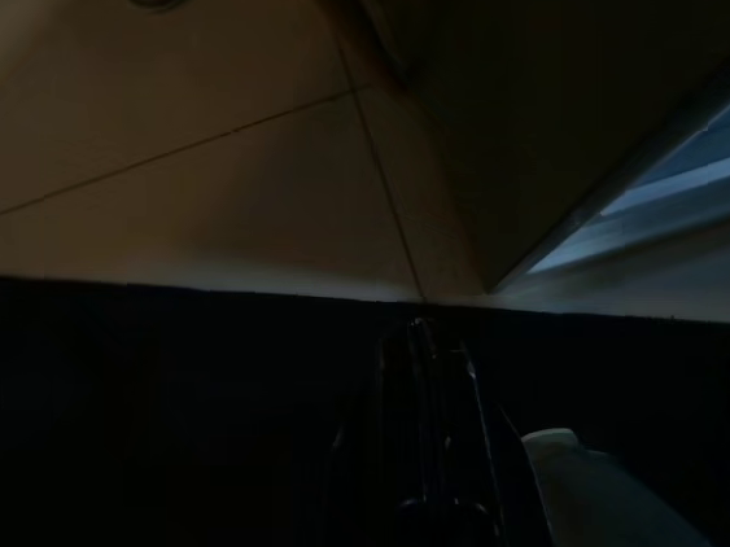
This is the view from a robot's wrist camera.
What's the camera depth reading for pixel 383,250?
Estimated at 0.669 metres.
Estimate the camera's range to pixel 484,513.
Maybe 0.065 metres.
Is pixel 52,29 less than 0.6 metres away from where the picture was taken?
no
Work out how far pixel 477,307 is from the camera's viewpoint.
0.636 metres from the camera.
Now find how far pixel 383,250 is from pixel 68,52.
Around 0.632 metres.
Along the viewing direction, how far away is pixel 411,222?
0.670 metres or so.
So which is further, pixel 722,151 or pixel 68,52?
Pixel 68,52 is the farther one.
Pixel 411,222 from pixel 477,307, distance?
They're about 0.139 metres apart.
